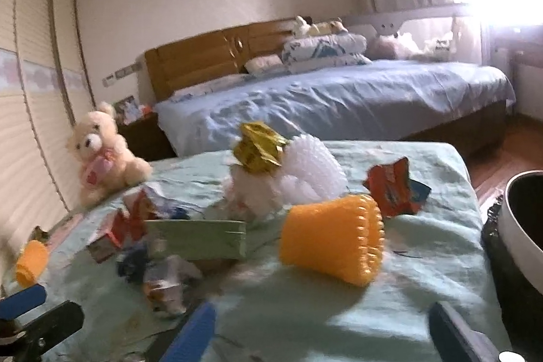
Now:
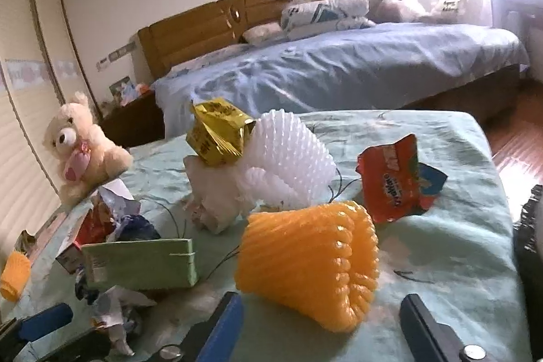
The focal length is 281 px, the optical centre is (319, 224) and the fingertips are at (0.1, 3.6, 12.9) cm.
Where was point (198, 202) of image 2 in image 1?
[238, 202]
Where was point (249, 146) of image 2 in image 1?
[285, 160]
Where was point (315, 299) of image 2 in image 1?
[342, 263]
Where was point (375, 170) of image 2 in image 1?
[379, 181]
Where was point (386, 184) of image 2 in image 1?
[386, 192]
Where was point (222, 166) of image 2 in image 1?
[262, 173]
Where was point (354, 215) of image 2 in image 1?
[370, 203]
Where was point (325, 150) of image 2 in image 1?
[339, 168]
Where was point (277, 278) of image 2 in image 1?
[312, 249]
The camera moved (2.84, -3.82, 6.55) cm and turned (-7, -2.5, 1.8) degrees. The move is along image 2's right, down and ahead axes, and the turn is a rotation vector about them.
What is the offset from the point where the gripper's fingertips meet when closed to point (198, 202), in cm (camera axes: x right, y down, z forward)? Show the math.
Same point in image 1: (238, 202)
Lens distortion: too large to triangulate
Estimated depth: about 22.9 cm
Right of the camera: about -10.6 cm
Down from the camera: about -1.9 cm
Offset = (right, down, depth) - fingertips = (-10.6, -1.9, 22.9) - (0.1, 3.6, 12.9) = (-10.7, -5.5, 10.0) cm
Between the fingers? no
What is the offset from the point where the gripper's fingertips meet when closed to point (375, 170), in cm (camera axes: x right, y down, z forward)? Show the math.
Same point in image 1: (379, 181)
Lens distortion: small
With the camera's turn undone = (379, 181) rotated by (7, 2.5, -1.8) degrees = (392, 142)
Parallax in y = 142 - 170 = -28 px
Pixels from centre = 142 - 224 = -82 px
Depth = (focal length * move down - pixels from centre * move ahead) / parallax = (281 * (-3.82) - (-82) * 6.55) / (-28) = (-1073.42 - (-537.1)) / (-28) = -536.32 / (-28) = 19.2 cm
Right of the camera = (x - centre x) * depth / focal length = (375 - 319) * 19.2 / 281 = 3.8 cm
Down from the camera = (y - centre y) * depth / focal length = (170 - 224) * 19.2 / 281 = -3.7 cm
Offset = (right, down, depth) - fingertips = (3.8, -3.7, 19.2) - (0.1, 3.6, 12.9) = (3.7, -7.3, 6.3) cm
Between the fingers? no
